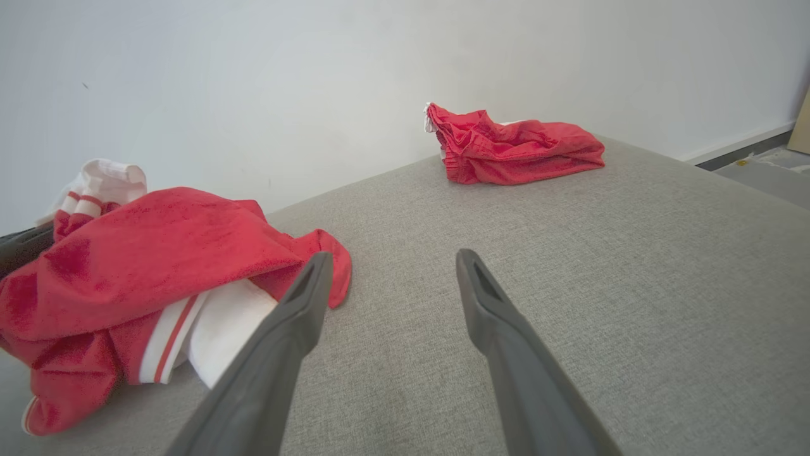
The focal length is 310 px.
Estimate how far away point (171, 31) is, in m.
0.443
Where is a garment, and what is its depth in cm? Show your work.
Location: (519, 152)
Edge pixels: (508, 184), (516, 122)
Size in the image = √((516 - 508)² + (184 - 122)²) = 63 px
Real size ≈ 6.1 cm
Depth = focal length · real size / size in the image = 310 · 6.1 / 63 = 30.0 cm
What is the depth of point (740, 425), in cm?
11.7
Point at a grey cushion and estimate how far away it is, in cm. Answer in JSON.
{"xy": [645, 255], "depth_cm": 20.1}
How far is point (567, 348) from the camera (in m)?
0.165
